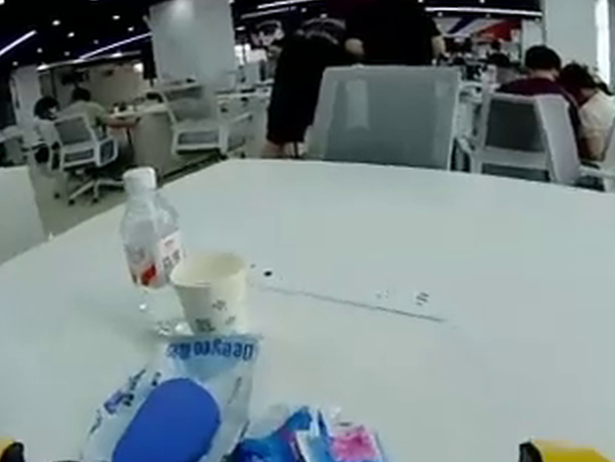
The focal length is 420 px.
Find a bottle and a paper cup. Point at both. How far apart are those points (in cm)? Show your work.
Bottle: at (150, 224), depth: about 40.4 cm
Paper cup: at (207, 281), depth: about 39.9 cm
Difference in the image plane: about 8.1 cm
Depth difference = 40.4 - 39.9 = 0.5 cm
Total distance = sqrt(difference in the image plane^2 + depth difference^2) = sqrt(8.1^2 + 0.5^2) = 8.1 cm
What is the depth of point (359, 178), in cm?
92.2
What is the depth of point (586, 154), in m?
1.72
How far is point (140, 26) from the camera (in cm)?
523.1
